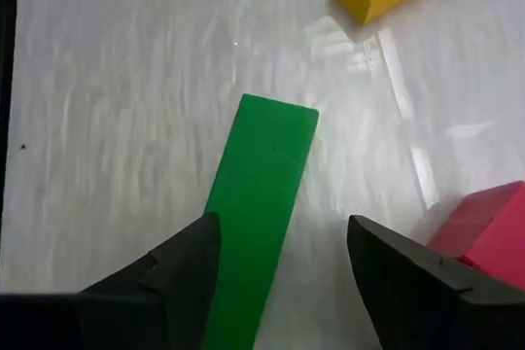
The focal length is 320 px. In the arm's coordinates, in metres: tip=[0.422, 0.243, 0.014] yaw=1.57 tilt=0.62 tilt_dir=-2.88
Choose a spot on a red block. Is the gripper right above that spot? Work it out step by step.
Red block: at (498, 233)
Going straight down, the gripper lands at: (285, 228)
Offset right in the image ≈ 0.059 m
Offset up in the image ≈ -0.003 m
Image right, in the arm's axes = (cos(yaw), sin(yaw)) = (cos(1.57), sin(1.57)) = (0.001, 1.000)
Image up, in the arm's axes = (-sin(yaw), cos(yaw)) = (-1.000, 0.001)
Move = offset right * image right + offset up * image up = 0.059 * (0.001, 1.000) + (-0.003) * (-1.000, 0.001) = (0.003, 0.059) m
New position = tip + move = (0.422, 0.243) + (0.003, 0.059) = (0.425, 0.302) m
Length of the move = sqrt(0.003^2 + 0.059^2) = 0.059 m
Lined up (within 0.02 m)? 0.059 >= 0.02, so no
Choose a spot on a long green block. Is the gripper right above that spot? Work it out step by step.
Long green block: at (259, 185)
Going straight down, the gripper lands at: (285, 228)
Offset right in the image ≈ -0.009 m
Offset up in the image ≈ 0.016 m
Image right, in the arm's axes = (cos(yaw), sin(yaw)) = (cos(1.57), sin(1.57)) = (0.001, 1.000)
Image up, in the arm's axes = (-sin(yaw), cos(yaw)) = (-1.000, 0.001)
Move = offset right * image right + offset up * image up = -0.009 * (0.001, 1.000) + 0.016 * (-1.000, 0.001) = (-0.016, -0.009) m
New position = tip + move = (0.422, 0.243) + (-0.016, -0.009) = (0.406, 0.234) m
Length of the move = sqrt((-0.016)^2 + (-0.009)^2) = 0.018 m
Lined up (within 0.02 m)? 0.018 < 0.02, so yes
